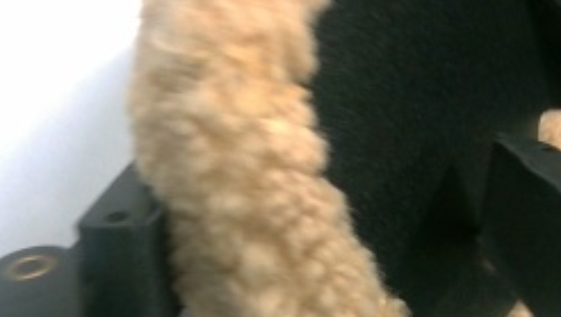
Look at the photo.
Please tell me the depth of point column 438, row 115 as seen from the camera. Give it in centimetres. Number only.
=> 11.0
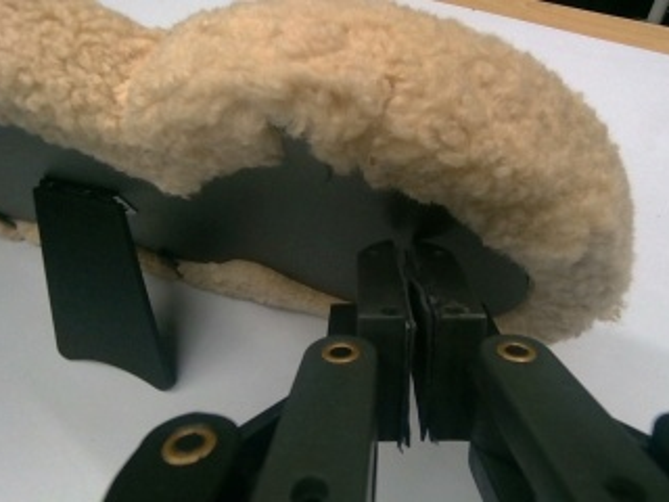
Please tell me the depth of point column 289, row 208 as seen from the camera. Give it in centimetres. Number only.
=> 11.8
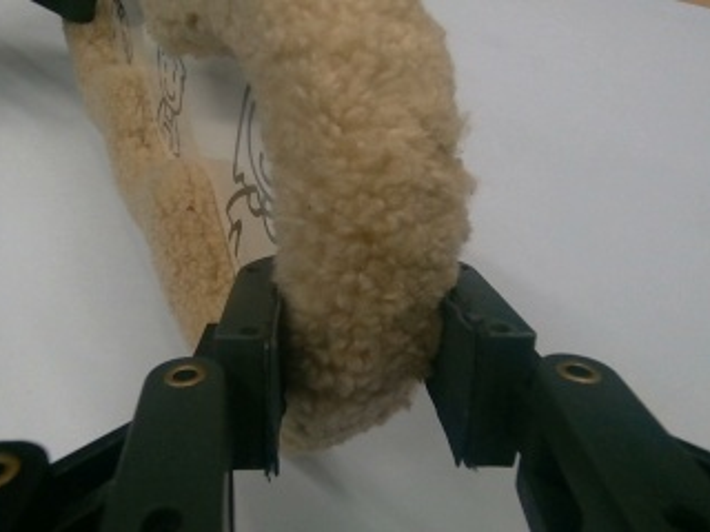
Please tell me the depth of point column 109, row 67 as seen from the camera. Give it in centimetres. Number only.
=> 21.9
